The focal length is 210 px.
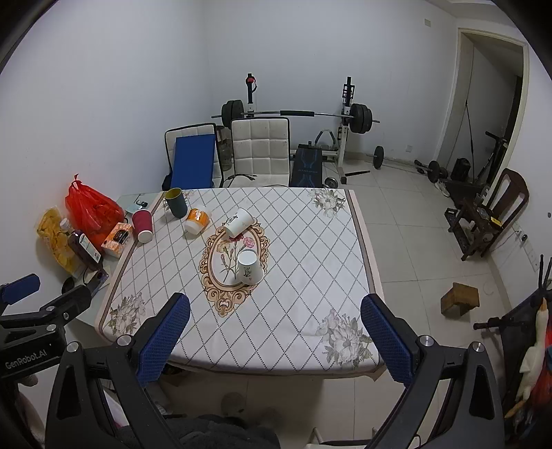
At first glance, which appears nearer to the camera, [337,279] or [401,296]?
[337,279]

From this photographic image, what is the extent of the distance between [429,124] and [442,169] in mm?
675

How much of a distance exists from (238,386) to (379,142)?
2868 mm

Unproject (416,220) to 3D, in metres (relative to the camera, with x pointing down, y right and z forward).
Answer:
(-0.138, 1.430, 1.782)

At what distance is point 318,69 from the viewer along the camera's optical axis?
66.39 inches

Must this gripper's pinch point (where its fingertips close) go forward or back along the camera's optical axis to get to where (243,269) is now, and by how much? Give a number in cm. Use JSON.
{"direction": "forward", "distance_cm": 45.1}

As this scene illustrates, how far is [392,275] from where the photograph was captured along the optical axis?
1.400m

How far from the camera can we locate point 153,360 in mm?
69

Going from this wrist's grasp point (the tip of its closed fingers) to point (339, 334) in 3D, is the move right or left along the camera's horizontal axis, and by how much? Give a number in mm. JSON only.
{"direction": "right", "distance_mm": 173}

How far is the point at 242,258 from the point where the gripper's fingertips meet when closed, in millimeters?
463

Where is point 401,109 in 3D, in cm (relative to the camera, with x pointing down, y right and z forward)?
(-150.1, 152.7, 188.7)

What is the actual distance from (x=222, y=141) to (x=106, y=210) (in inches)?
68.14

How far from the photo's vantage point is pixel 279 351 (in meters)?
0.482

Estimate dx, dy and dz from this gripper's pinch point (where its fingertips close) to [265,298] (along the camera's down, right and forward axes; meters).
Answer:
(0.145, -0.026, 0.455)

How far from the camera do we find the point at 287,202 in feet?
2.780

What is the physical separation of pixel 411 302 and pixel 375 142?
1989mm

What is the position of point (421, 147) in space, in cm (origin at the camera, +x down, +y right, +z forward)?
(-119.2, 202.1, 221.6)

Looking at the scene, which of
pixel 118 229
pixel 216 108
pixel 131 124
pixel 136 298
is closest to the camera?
pixel 136 298

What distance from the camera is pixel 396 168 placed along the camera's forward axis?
2.450 m

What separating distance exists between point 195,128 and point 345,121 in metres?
1.497

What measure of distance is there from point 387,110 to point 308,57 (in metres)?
1.099

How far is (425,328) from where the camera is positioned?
1095mm

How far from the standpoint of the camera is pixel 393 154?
2.395m

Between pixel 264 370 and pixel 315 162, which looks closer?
pixel 264 370

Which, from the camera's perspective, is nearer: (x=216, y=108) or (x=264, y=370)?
(x=264, y=370)

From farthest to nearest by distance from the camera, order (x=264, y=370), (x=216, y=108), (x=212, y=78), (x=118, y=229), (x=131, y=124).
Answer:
(x=216, y=108)
(x=212, y=78)
(x=131, y=124)
(x=118, y=229)
(x=264, y=370)

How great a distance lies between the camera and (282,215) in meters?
0.801
